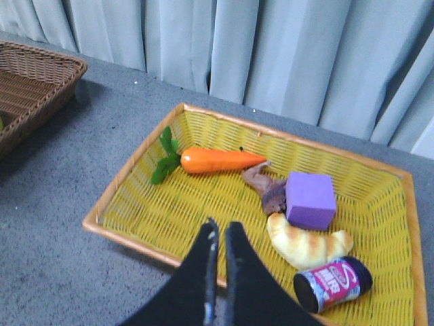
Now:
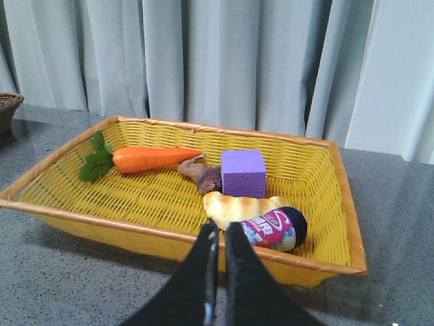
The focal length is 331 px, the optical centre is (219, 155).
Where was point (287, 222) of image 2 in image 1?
[354, 281]
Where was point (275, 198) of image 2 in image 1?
[340, 236]
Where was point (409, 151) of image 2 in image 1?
out of view
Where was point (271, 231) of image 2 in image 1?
[338, 290]
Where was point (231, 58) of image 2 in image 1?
[310, 47]
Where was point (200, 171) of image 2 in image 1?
[265, 186]
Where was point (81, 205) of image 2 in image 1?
[154, 210]
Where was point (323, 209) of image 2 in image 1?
[387, 256]
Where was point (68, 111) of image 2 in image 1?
[126, 69]
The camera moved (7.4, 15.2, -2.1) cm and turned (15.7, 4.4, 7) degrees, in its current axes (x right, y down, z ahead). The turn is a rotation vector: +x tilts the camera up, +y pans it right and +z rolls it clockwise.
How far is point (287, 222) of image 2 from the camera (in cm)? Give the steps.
Same point in image 1: (354, 281)
Lens distortion: small
Corrected for the turn = (354, 281) rotated by (-15.7, -4.4, -7) degrees = (365, 374)
Parallax in y = 374 − 222 = 152 px
Pixels from centre = 374 − 155 = 219 px
Depth = (focal length × move down − pixels from centre × move ahead) / parallax = (331 × 15.2 − 219 × (-2.1)) / 152 = (5031.2 − (-459.9)) / 152 = 5491.1 / 152 = 36.1 cm
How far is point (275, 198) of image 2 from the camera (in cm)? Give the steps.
Same point in image 1: (340, 236)
Lens distortion: small
Corrected for the turn = (340, 236) rotated by (-15.7, -4.4, -7) degrees = (338, 322)
Parallax in y = 322 − 198 = 124 px
Pixels from centre = 322 − 155 = 167 px
Depth = (focal length × move down − pixels from centre × move ahead) / parallax = (331 × 15.2 − 167 × (-2.1)) / 124 = (5031.2 − (-350.7)) / 124 = 5381.9 / 124 = 43.4 cm
